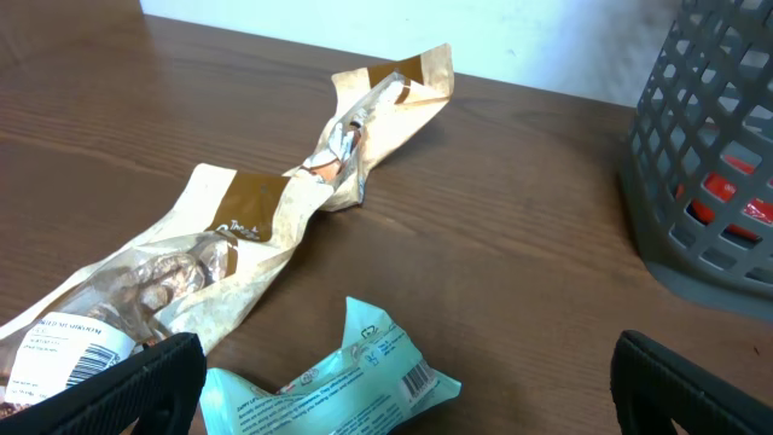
claw tip to the teal pack distance ... 10 cm
